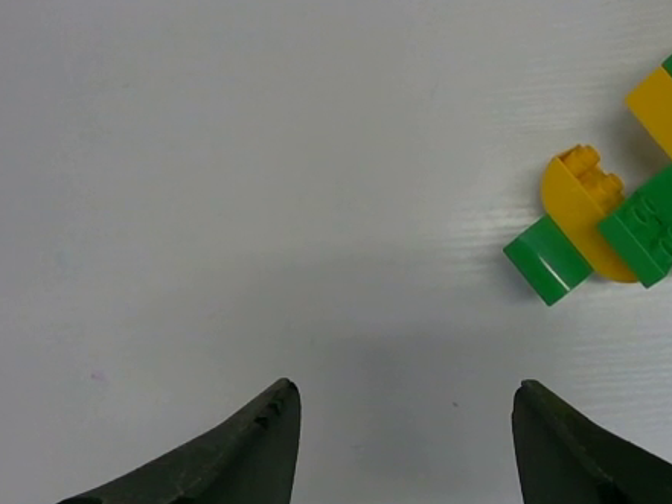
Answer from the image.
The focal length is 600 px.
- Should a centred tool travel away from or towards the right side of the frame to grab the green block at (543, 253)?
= towards
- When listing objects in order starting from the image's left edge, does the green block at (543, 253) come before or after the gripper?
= after
